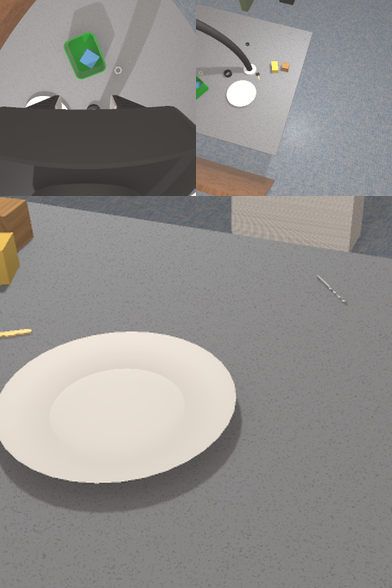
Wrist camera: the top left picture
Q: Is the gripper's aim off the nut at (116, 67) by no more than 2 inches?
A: No
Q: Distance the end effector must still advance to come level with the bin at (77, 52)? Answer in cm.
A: Estimated 37.1 centimeters.
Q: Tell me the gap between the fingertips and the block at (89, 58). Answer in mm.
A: Close to 324 millimeters.
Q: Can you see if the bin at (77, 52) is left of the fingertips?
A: Yes
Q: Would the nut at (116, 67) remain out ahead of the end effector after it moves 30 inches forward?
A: No
